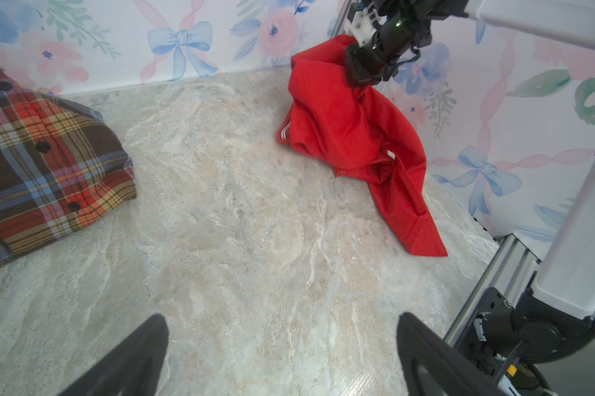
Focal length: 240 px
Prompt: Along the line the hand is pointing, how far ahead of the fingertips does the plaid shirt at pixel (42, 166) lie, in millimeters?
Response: 213 mm

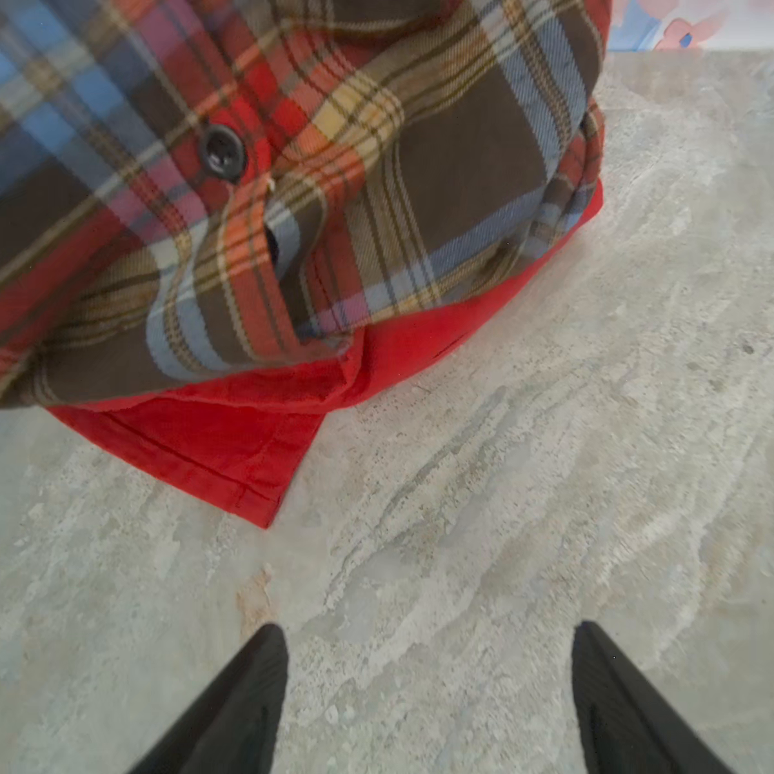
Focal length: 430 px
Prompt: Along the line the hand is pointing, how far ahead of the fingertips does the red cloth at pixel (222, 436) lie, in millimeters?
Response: 137 mm

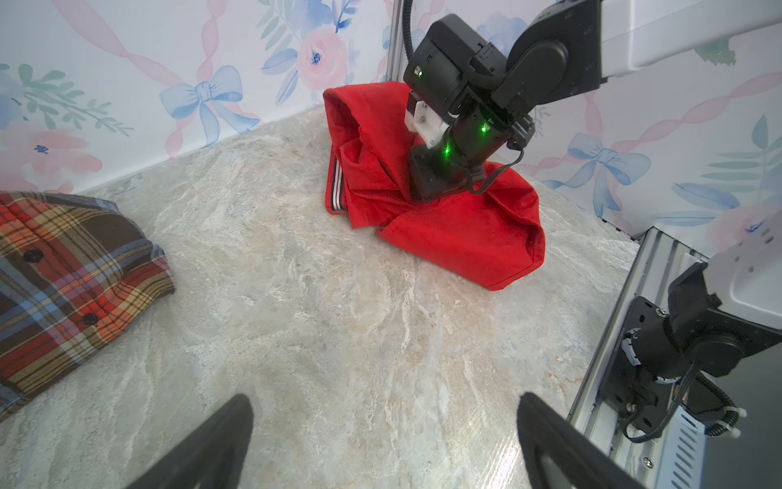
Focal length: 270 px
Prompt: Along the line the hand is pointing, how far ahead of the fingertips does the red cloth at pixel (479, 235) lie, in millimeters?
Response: 323 mm

